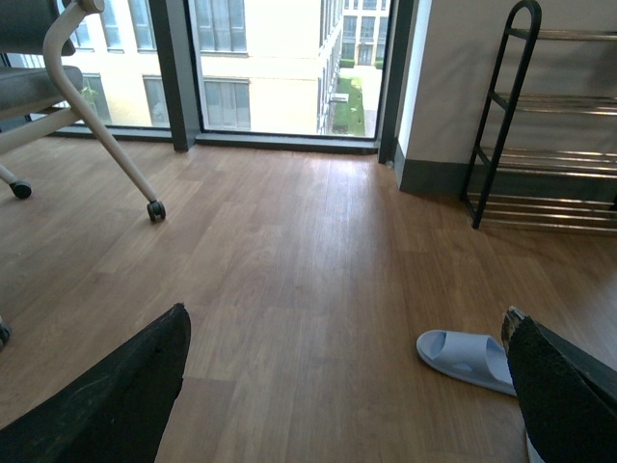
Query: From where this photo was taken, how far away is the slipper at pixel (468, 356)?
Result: The slipper at pixel (468, 356) sits about 64.0 centimeters away.
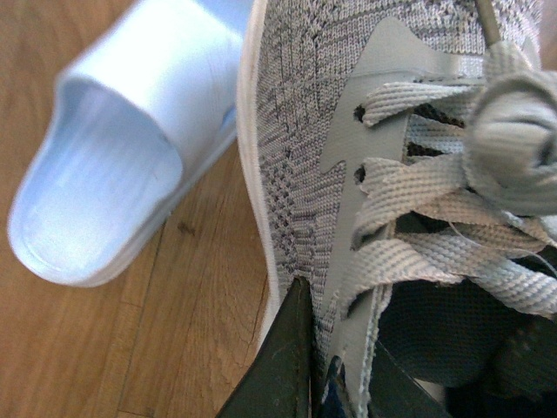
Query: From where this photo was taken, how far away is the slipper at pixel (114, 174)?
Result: The slipper at pixel (114, 174) sits about 21.8 centimeters away.
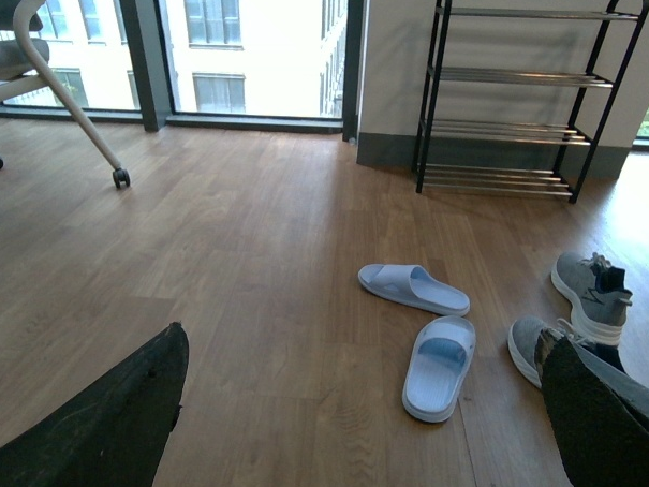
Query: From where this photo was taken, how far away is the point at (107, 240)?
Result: The point at (107, 240) sits about 108.8 centimeters away.
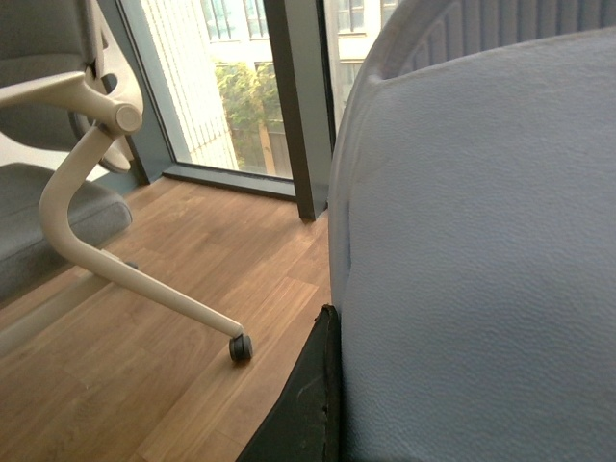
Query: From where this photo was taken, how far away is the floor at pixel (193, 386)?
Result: The floor at pixel (193, 386) sits about 75.5 centimeters away.
